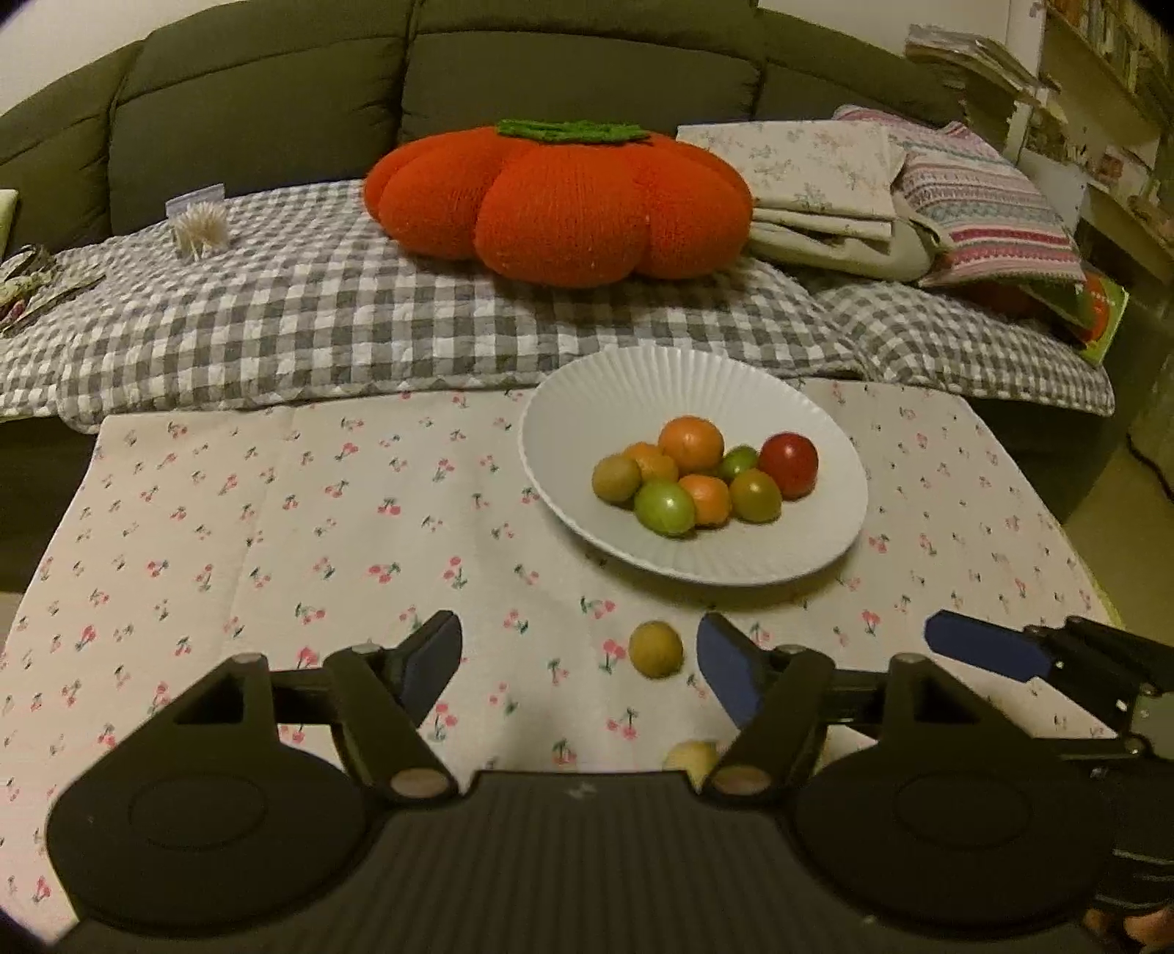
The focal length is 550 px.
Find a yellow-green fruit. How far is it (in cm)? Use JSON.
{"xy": [654, 643], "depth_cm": 24.2}
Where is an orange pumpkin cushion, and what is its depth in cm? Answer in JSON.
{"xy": [552, 203], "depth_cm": 35.2}
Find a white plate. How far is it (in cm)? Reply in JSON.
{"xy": [613, 398], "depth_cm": 37.0}
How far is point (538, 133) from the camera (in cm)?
40.1
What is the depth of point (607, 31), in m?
0.65
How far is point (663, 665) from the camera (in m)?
0.24
